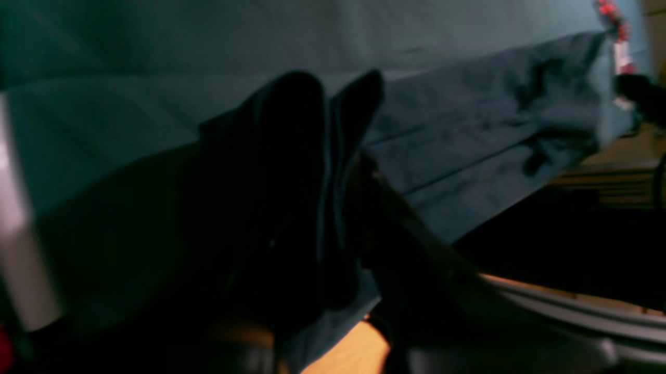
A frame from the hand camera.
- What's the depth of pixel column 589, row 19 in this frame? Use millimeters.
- 442 millimeters
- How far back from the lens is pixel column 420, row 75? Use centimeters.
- 24.3 centimeters
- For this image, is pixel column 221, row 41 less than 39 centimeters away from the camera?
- yes
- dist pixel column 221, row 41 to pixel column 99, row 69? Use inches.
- 2.4 inches
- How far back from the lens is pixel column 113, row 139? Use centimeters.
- 13.8 centimeters
